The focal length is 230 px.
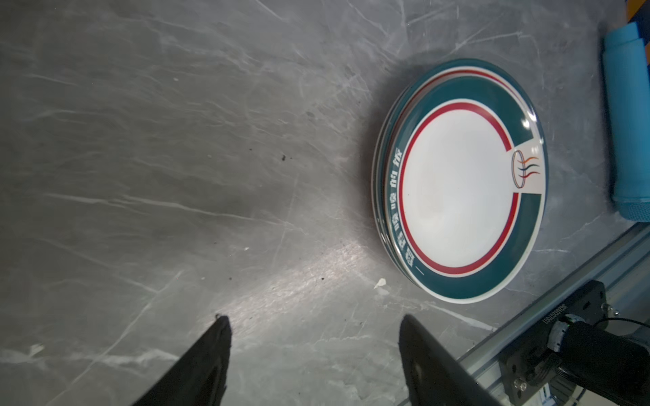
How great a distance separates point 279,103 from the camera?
0.179 metres

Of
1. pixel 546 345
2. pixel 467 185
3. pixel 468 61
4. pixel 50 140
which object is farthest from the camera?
pixel 546 345

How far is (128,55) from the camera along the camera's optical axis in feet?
0.487

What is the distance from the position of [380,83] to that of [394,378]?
0.267 m

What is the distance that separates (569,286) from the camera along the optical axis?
11.96 inches

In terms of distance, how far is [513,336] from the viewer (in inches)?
10.86

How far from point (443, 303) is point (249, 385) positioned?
0.202 metres

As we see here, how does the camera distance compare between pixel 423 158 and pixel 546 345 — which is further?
pixel 546 345

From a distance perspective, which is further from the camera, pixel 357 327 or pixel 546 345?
pixel 546 345

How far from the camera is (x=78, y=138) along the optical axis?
143 mm

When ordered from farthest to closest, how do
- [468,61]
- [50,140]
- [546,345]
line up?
1. [546,345]
2. [468,61]
3. [50,140]

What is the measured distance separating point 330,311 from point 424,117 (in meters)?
0.173

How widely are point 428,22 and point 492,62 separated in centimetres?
8.9

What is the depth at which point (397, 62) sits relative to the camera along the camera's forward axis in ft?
0.685

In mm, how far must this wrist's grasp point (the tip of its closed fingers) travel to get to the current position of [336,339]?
131

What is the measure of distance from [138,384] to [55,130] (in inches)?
6.57

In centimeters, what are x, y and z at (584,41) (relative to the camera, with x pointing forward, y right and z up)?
(28.8, 33.9, 18.6)

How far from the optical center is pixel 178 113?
0.520ft

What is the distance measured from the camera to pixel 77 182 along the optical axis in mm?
144

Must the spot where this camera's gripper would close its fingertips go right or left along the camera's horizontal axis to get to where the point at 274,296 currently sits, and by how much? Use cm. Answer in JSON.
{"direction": "left", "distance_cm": 3.4}

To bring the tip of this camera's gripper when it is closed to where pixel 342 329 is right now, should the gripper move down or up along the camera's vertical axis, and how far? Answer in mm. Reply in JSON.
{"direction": "down", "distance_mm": 59}

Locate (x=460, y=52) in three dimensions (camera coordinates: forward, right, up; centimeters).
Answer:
(23.1, 14.6, 13.9)

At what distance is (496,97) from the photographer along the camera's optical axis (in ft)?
0.675

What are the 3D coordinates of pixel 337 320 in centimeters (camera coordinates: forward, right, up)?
(20.4, 1.8, -10.2)

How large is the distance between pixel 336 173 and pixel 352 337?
14.1cm

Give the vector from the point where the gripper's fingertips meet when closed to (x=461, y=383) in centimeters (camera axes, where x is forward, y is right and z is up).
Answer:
(-3.2, 4.0, 0.4)

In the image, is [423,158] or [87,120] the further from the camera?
[423,158]
